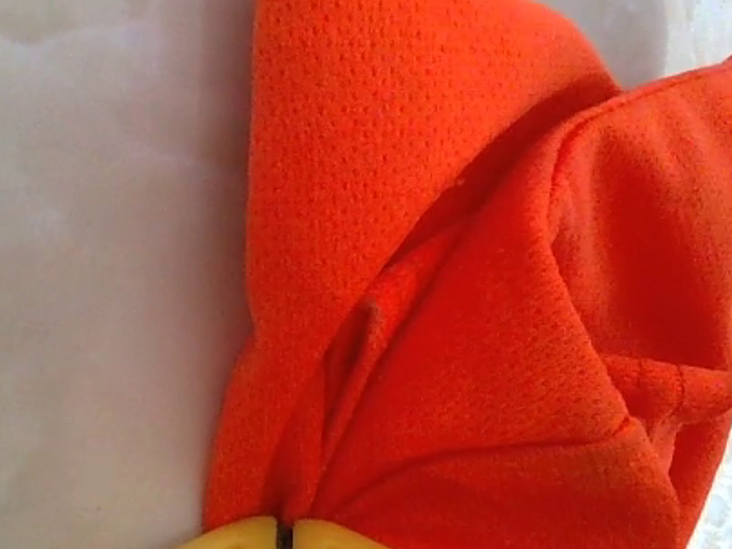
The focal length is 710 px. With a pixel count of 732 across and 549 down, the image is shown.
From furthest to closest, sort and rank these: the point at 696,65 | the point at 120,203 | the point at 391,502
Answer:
the point at 696,65 > the point at 391,502 > the point at 120,203

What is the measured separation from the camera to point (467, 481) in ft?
0.300

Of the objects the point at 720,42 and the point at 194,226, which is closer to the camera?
the point at 194,226

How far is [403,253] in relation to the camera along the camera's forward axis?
0.308 feet

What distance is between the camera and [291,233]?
0.077 meters

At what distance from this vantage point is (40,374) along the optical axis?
2.58 inches

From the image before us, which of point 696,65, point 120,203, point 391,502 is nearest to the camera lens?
point 120,203

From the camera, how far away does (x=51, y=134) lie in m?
0.064

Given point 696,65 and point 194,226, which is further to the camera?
point 696,65

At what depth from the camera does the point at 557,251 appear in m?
0.109

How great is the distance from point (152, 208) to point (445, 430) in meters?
0.046

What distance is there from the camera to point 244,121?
0.083 m

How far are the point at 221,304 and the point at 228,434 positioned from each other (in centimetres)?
1.6

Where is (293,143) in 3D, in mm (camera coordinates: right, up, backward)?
(-8, 14, -75)

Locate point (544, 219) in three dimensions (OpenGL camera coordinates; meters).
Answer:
(0.023, 0.007, -0.096)

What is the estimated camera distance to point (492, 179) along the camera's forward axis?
10.2 cm

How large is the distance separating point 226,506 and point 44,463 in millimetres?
25

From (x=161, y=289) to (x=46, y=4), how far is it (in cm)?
3.0

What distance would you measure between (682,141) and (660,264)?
0.021 metres

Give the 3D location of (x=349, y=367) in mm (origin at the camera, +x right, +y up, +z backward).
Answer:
(-2, -12, -90)

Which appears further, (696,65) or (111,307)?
(696,65)

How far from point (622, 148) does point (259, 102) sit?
0.068 metres

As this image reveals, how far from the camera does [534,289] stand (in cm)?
9.2
